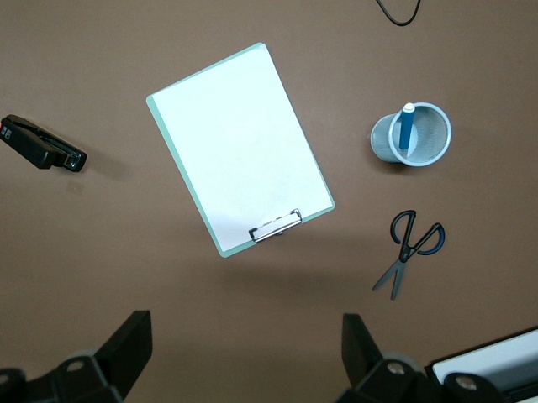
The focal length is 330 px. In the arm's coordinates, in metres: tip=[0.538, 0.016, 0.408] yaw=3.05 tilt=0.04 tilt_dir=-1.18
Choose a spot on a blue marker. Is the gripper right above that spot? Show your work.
Blue marker: pixel (406, 126)
Spot straight below the gripper: (267, 218)
Gap right in the picture ≈ 0.204 m
Gap up in the picture ≈ 0.142 m
Picture right, in the arm's axes = (cos(yaw), sin(yaw)) = (cos(3.05), sin(3.05)) = (-0.996, 0.091)
Picture up, in the arm's axes = (-sin(yaw), cos(yaw)) = (-0.091, -0.996)
Move = gap right · picture right + gap up · picture up = 0.204 · (-0.996, 0.091) + 0.142 · (-0.091, -0.996) = (-0.216, -0.123) m
Target = tip + move = (0.538, 0.016) + (-0.216, -0.123) = (0.322, -0.107) m
Length of the move = √((-0.216)² + (-0.123)²) = 0.249 m
Lined up (within 0.02 m)? 0.249 ≥ 0.02, so no
